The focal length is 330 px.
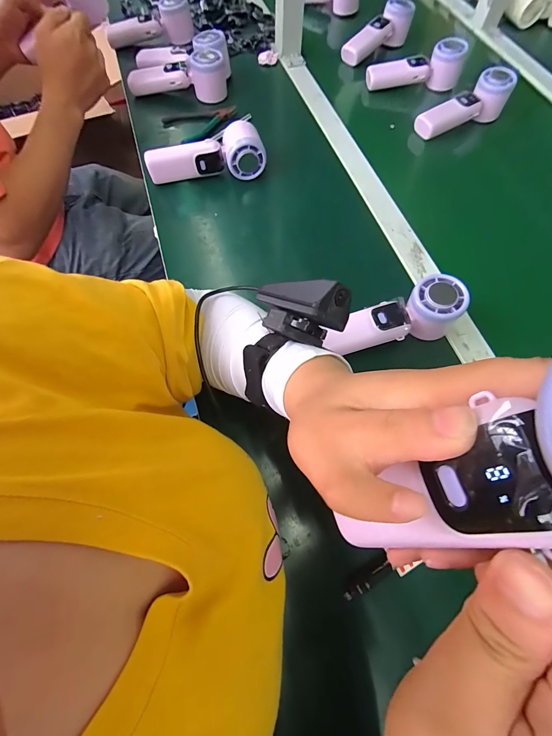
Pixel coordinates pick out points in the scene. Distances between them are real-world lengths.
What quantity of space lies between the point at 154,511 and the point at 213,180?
48.1cm

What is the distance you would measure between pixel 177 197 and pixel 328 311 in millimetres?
401

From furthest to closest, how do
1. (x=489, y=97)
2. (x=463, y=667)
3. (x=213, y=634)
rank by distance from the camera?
(x=489, y=97)
(x=213, y=634)
(x=463, y=667)

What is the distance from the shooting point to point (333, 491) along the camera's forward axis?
0.106 m

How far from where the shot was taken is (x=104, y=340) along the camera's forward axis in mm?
200

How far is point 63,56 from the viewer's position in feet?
1.506

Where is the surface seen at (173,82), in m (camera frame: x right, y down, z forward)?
(-0.176, -0.490, 0.560)

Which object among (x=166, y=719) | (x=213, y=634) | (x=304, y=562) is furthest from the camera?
(x=304, y=562)

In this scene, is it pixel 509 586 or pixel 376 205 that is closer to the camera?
pixel 509 586

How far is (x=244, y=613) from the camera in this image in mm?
202

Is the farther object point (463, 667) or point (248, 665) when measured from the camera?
point (248, 665)

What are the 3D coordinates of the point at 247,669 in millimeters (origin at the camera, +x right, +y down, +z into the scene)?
(-17, 176, 190)

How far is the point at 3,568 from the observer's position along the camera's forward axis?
133 millimetres

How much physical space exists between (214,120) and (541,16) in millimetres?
749

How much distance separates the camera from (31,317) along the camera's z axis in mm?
174

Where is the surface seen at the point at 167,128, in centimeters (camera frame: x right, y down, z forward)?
(-18.3, -40.2, 54.9)

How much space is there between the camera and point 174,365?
0.807 ft

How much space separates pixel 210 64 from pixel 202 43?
0.176 ft

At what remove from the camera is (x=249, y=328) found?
0.849 ft

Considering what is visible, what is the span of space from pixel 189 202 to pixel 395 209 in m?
0.301

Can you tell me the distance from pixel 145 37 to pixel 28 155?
14.92 inches

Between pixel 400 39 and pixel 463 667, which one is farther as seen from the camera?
pixel 400 39

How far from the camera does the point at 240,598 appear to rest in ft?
0.671
